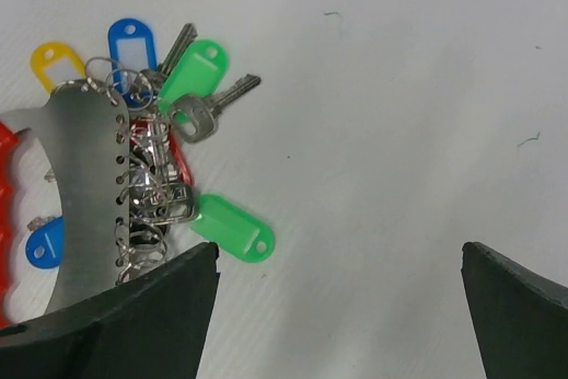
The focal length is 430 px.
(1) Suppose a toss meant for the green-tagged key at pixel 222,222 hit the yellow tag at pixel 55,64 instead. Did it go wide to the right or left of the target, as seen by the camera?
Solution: left
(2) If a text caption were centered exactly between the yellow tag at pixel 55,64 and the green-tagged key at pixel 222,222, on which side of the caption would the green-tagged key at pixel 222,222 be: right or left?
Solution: right
